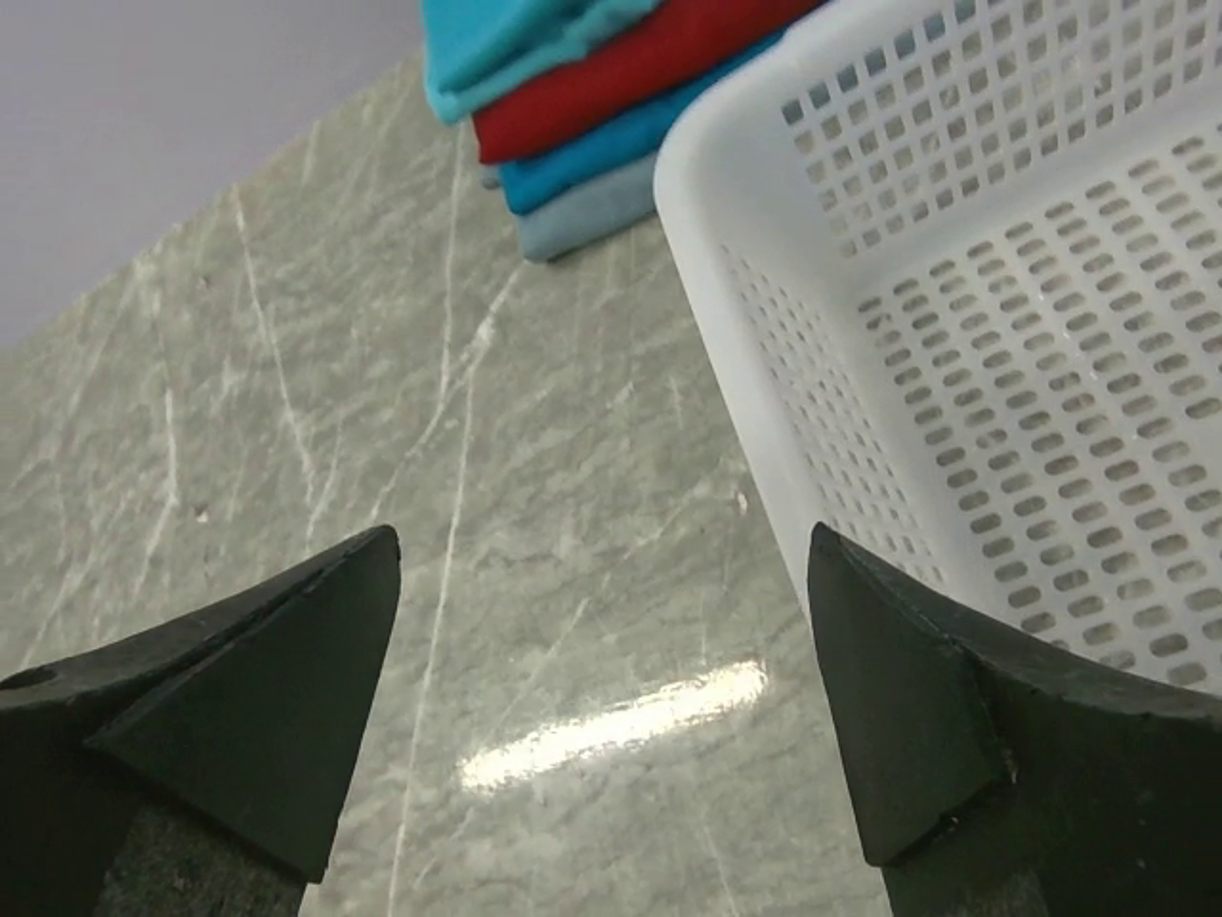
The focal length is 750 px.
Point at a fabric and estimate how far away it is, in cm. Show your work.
Pixel: (604, 205)
Edges: (581, 186), (604, 236)
Apparent size = sqrt((604 - 581)^2 + (236 - 186)^2) = 55 px
Physical size ≈ 2.8 cm
Depth = focal length * physical size / apparent size = 750 * 2.8 / 55 = 38.2 cm
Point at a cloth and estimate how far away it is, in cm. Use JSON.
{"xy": [485, 46], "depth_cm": 33.9}
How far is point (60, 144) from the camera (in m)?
0.549
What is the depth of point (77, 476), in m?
0.573
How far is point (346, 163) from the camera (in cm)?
54.0
